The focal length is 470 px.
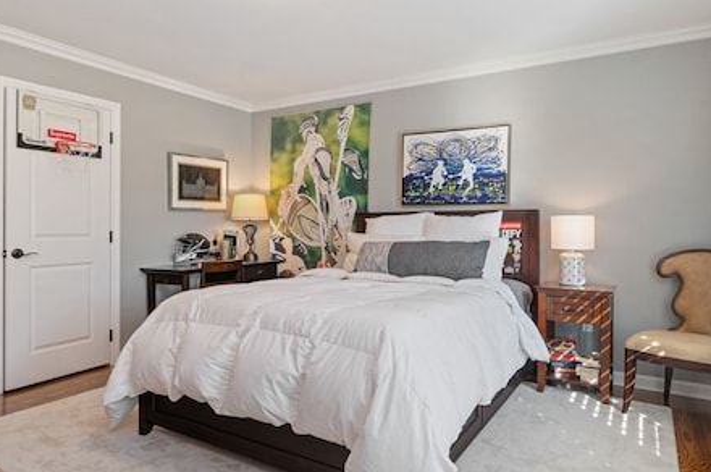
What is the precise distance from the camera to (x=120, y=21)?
3178mm

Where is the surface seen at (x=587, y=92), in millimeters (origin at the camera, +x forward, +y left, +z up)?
(3441, -1759, 1084)

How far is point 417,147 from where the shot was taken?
416 centimetres

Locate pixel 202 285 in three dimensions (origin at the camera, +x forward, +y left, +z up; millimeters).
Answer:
(4073, 1287, -413)

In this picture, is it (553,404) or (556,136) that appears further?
(556,136)

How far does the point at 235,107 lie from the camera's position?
5.12m

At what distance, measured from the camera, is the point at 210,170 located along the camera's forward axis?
4.82m

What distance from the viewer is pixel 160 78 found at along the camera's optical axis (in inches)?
170

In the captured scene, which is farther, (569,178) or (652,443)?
(569,178)

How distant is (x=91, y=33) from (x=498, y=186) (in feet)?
10.6

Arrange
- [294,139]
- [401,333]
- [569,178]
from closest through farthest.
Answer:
[401,333], [569,178], [294,139]

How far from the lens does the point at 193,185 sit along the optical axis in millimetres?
4659

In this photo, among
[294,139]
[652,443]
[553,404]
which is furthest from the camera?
[294,139]

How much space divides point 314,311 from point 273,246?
10.3 ft

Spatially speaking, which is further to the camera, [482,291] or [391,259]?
[391,259]

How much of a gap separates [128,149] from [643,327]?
434 cm

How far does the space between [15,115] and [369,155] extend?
2.74m

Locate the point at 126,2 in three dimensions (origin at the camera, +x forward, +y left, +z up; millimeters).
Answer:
(2897, 1386, 1426)

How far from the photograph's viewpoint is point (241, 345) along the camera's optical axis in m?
2.13

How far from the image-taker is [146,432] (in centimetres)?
261

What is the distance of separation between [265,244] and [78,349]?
2.01 m

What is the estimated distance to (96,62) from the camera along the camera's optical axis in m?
3.86

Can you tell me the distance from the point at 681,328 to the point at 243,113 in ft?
14.7
